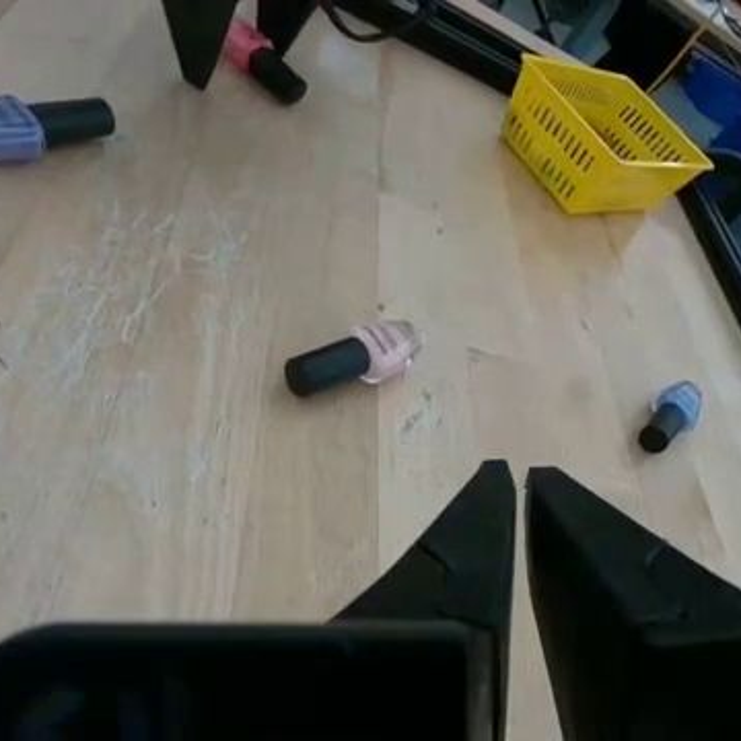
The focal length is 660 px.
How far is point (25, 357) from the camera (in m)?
0.206
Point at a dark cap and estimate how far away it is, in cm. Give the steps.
Pixel: (79, 122)
Edge pixels: (42, 126), (110, 111)
Size in the image = √((110 − 42)² + (126 − 111)²) = 70 px
Actual size ≈ 2.8 cm
Distance = focal length × actual size / size in the image = 660 × 2.8 / 70 = 26.4 cm
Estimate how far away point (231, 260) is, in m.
0.277
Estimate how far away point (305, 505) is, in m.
0.226
